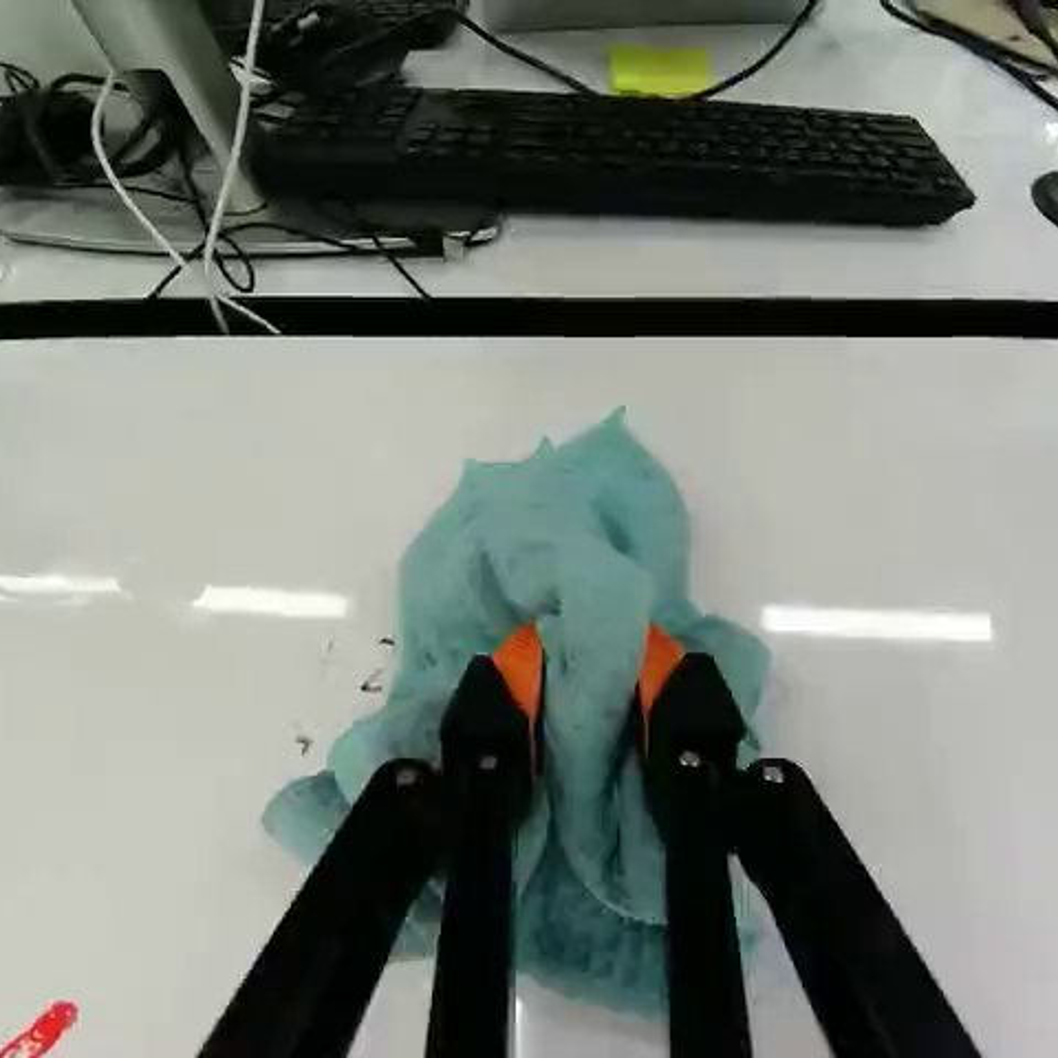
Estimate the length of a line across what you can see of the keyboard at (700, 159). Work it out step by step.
True size ≈ 42.7 cm
Edges: (266, 139), (955, 171)
Size in the image = √((955 - 266)² + (171 - 139)²) = 690 px
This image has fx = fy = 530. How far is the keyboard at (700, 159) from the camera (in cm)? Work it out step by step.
Distance = focal length · true size / size in the image = 530 · 42.7 / 690 = 32.8 cm
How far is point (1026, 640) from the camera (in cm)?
21.6
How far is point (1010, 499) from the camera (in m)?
0.247
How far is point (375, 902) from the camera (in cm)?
10.2
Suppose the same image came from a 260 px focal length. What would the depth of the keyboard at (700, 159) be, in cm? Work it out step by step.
Distance = focal length · true size / size in the image = 260 · 42.7 / 690 = 16.1 cm
